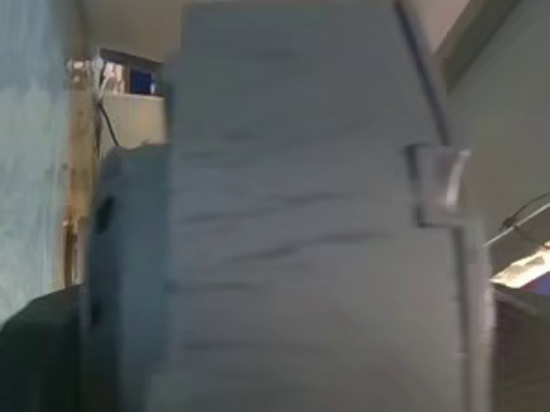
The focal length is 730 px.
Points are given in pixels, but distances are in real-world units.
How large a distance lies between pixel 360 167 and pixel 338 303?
0.01 m

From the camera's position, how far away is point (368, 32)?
8.9 centimetres

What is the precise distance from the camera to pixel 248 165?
7.3cm

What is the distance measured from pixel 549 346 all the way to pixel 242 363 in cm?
3.3

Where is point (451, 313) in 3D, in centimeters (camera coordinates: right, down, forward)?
(1.6, 1.0, 6.8)

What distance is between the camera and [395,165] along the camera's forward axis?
2.93 inches

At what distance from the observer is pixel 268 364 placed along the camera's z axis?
0.07m

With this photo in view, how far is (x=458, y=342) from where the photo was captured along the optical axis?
0.07 m

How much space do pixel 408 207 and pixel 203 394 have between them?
1.04 inches

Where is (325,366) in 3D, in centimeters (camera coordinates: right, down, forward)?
(0.5, 1.5, 6.6)

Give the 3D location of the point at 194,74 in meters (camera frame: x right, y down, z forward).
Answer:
(-0.009, -0.014, 0.080)

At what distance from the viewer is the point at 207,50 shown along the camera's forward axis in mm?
83

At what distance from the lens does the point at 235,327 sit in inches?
2.59

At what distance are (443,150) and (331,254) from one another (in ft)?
0.06

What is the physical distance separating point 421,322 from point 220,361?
0.02 m

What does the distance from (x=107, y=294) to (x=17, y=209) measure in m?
0.41

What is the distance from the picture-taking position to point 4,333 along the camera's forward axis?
0.08 metres

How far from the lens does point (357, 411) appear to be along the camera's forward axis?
66 millimetres
